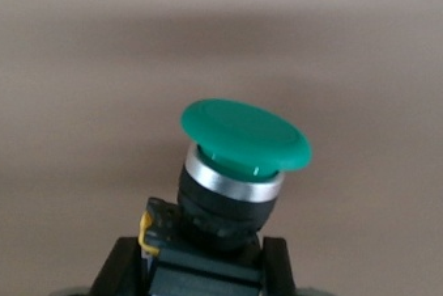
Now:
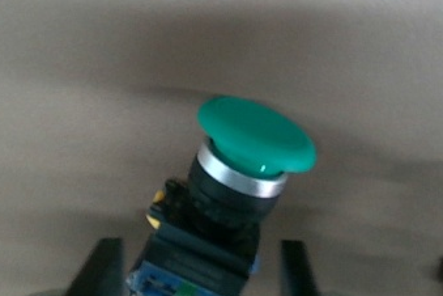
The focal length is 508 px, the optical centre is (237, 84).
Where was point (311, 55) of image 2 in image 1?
[415, 92]
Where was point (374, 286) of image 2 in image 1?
out of view
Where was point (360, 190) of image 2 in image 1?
out of view
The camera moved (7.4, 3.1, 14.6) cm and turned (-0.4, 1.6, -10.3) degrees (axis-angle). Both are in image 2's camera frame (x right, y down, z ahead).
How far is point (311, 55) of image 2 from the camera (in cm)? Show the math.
In image 1: (415, 92)
Lens distortion: small
Corrected for the turn = (415, 92) rotated by (0.4, -1.6, 10.3) degrees = (395, 119)
Shift in x = 395 − 311 = 84 px
Pixels from centre = 395 − 237 = 158 px
Depth = (focal length × move right − pixels from centre × move ahead) / shift = (508 × 7.4 − 158 × 14.6) / 84 = (3759.2 − 2306.8) / 84 = 1452.4 / 84 = 17.3 cm
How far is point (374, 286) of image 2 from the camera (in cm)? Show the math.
In image 1: out of view, so can't triangulate
Depth ≈ 18.6 cm
